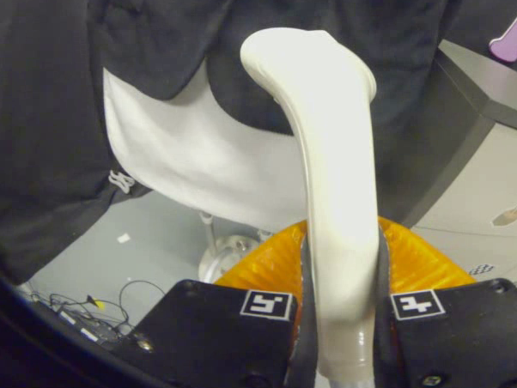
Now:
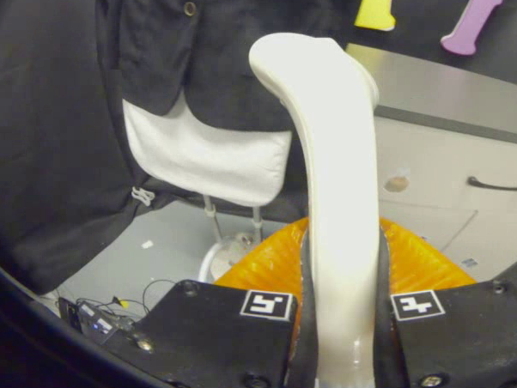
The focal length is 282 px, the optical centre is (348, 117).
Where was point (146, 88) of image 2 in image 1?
[144, 54]
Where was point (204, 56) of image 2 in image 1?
[256, 9]
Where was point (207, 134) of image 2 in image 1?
[234, 135]
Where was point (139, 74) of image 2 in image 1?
[135, 29]
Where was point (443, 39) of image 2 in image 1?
[492, 41]
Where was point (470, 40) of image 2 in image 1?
[515, 47]
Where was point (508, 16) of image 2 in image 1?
out of view
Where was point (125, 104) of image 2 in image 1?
[108, 77]
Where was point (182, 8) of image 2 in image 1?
out of view
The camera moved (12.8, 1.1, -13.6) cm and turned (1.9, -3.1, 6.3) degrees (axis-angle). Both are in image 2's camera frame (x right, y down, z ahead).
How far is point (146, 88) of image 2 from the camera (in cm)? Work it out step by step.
In image 1: (144, 54)
Lens distortion: too large to triangulate
Depth: about 36.4 cm
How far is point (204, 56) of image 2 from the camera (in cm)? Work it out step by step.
In image 1: (256, 9)
Lens distortion: too large to triangulate
Depth: about 35.8 cm
